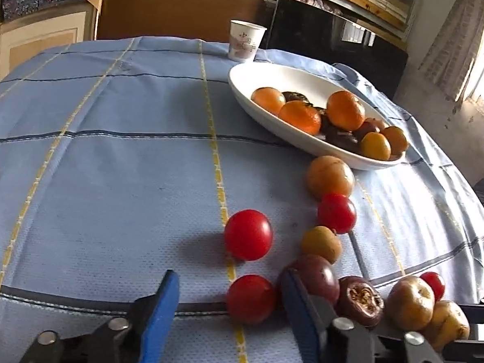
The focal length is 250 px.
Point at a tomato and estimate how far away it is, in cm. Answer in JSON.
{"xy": [251, 299], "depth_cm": 12.2}
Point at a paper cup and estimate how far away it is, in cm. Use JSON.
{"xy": [247, 38], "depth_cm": 39.9}
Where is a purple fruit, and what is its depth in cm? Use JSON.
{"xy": [317, 278], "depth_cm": 12.6}
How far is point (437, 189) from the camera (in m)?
0.286
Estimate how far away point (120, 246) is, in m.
0.148
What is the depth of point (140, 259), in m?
0.146
